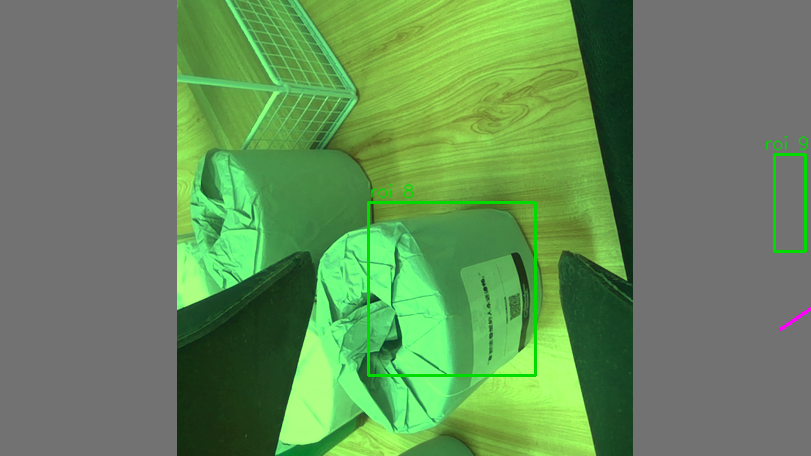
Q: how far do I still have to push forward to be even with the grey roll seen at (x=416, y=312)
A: Looks like 1.9 cm.
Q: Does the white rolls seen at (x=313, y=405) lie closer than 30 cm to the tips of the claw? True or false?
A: True.
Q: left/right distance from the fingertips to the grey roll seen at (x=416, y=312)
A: My estimate is 1.0 cm to the left.
